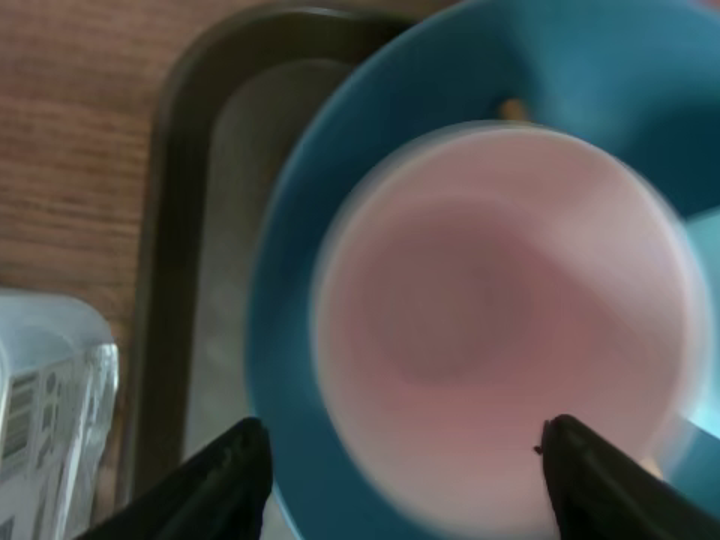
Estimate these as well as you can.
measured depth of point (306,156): 5.0 inches
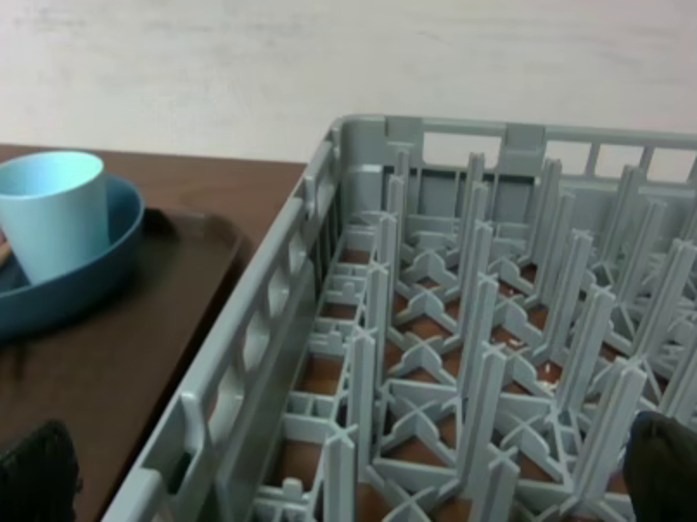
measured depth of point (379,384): 12.4 inches
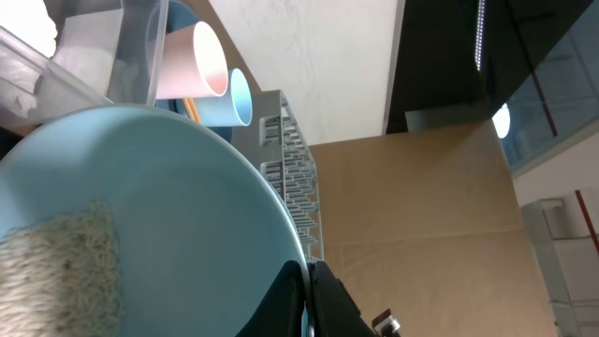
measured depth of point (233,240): 5.1 inches
